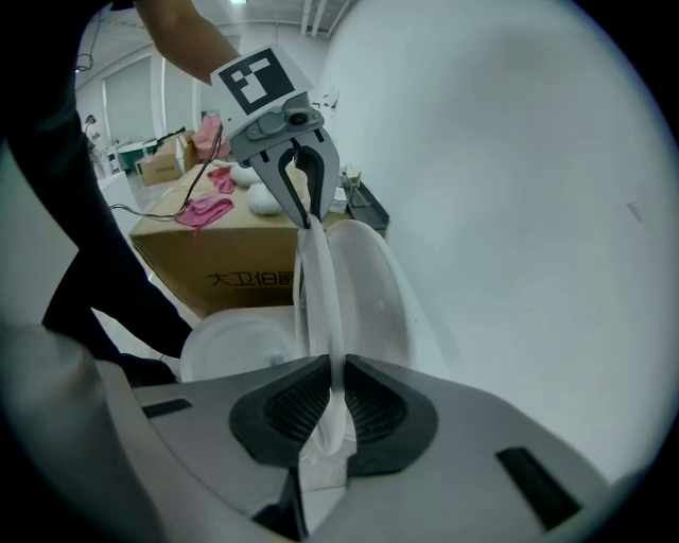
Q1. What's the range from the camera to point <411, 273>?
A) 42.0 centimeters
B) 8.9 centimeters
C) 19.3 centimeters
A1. A)

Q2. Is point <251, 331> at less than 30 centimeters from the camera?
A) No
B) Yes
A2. A)

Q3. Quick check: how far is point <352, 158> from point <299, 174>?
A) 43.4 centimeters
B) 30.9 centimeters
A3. B)

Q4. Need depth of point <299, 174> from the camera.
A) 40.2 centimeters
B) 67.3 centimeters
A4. B)

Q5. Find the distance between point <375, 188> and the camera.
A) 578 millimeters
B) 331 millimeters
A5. A)

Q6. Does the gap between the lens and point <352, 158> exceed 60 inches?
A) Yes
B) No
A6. B)

